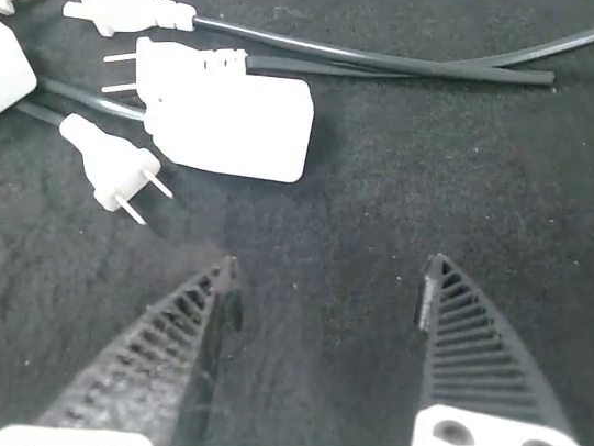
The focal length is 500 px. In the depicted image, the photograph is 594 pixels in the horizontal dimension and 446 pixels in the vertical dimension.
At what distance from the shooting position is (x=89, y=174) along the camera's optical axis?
0.174m

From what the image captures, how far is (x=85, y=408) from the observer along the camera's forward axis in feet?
0.275

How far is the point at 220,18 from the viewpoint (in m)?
0.193

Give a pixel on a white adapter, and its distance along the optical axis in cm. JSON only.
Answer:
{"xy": [230, 122], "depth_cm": 16.3}

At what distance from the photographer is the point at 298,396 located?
157 millimetres

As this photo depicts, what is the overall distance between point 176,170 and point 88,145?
3.2cm

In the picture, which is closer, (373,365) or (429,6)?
(373,365)

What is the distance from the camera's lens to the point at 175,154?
6.78 inches

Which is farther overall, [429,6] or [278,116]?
[429,6]

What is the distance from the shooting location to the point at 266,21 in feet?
0.624

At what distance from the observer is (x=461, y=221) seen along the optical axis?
0.165 metres

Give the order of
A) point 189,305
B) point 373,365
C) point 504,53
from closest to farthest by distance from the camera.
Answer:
point 189,305 → point 373,365 → point 504,53

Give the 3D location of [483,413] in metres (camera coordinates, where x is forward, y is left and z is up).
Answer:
(0.089, -0.032, -0.033)

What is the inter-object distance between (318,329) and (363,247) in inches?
1.19

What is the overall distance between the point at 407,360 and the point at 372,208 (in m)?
0.050

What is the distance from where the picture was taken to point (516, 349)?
0.104m

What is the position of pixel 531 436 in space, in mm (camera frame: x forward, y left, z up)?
(81, -37, -34)

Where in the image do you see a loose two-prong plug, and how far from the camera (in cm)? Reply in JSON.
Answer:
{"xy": [108, 167], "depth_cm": 17.1}

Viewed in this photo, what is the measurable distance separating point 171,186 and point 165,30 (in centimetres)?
6.4
